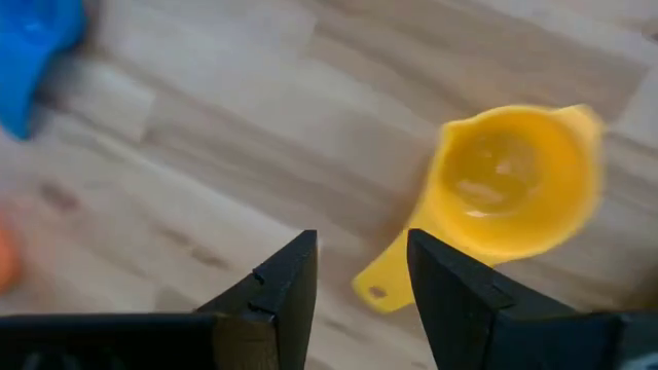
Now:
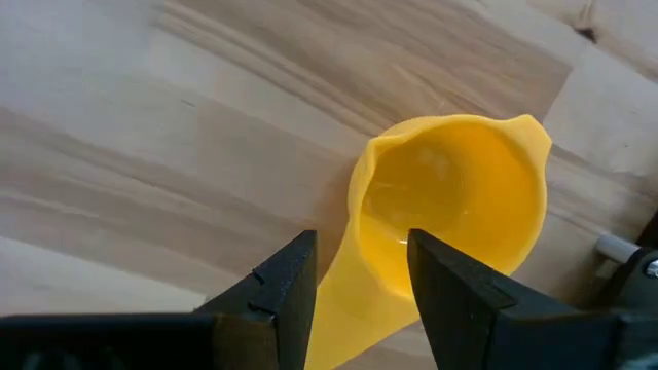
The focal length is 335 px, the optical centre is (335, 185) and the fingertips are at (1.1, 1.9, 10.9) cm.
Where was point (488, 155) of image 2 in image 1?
[551, 140]
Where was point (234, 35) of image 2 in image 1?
[358, 56]
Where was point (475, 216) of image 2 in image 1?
[539, 194]
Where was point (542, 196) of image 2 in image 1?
[590, 179]
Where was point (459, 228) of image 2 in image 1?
[527, 204]
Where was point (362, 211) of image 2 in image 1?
[438, 184]
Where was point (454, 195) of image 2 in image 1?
[524, 176]
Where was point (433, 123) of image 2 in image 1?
[497, 110]
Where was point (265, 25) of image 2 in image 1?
[378, 50]
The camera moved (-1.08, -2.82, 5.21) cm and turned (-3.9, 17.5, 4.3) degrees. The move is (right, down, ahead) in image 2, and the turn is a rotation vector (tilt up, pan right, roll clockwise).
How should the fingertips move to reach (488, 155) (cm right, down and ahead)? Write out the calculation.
Same point in image 1: (551, 140)
Lens distortion: small
Corrected for the turn = (551, 140) rotated by (3.9, -17.5, -4.3) degrees = (424, 113)
Disparity in x = 424 - 488 = -64 px
Pixels from centre = 424 - 335 = 89 px
Depth = (focal length * move right - pixels from centre * move ahead) / disparity = (335 * (-1.08) - 89 * 5.21) / (-64) = (-361.8 - 463.69) / (-64) = -825.49 / (-64) = 12.9 cm
Right of the camera = (x - centre x) * depth / focal length = (488 - 335) * 12.9 / 335 = 5.9 cm
Down from the camera = (y - centre y) * depth / focal length = (155 - 185) * 12.9 / 335 = -1.2 cm
From the fingertips = (right, down, depth) - fingertips = (5.9, -1.2, 12.9) - (1.1, 1.9, 10.9) = (4.8, -3.1, 2.0) cm
Would closing now pinch that exact spot? no
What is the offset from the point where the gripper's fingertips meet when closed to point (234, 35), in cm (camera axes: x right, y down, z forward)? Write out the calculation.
Same point in image 1: (358, 56)
Lens distortion: small
Corrected for the turn = (358, 56) rotated by (3.9, -17.5, -4.3) degrees = (242, 27)
Disparity in x = 242 - 234 = 8 px, too small to triangulate
Estimated depth ≈ 13.0 cm
Right of the camera = (x - centre x) * depth / focal length = (234 - 335) * 13.0 / 335 = -3.9 cm
Down from the camera = (y - centre y) * depth / focal length = (35 - 185) * 13.0 / 335 = -5.8 cm
From the fingertips = (right, down, depth) - fingertips = (-3.9, -5.8, 13.0) - (1.1, 1.9, 10.9) = (-5.0, -7.7, 2.1) cm
Would closing now pinch that exact spot? no
